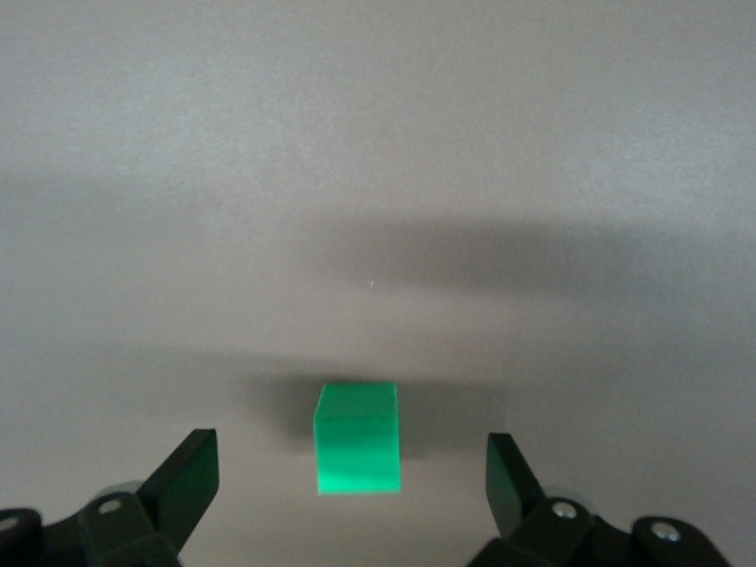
Let me know the length of the green cube. Use centimetres.
4.6 cm

The green cube width? Use centimetres.
3.2 cm

please estimate depth for the green cube
Use centimetres.
17.2 cm

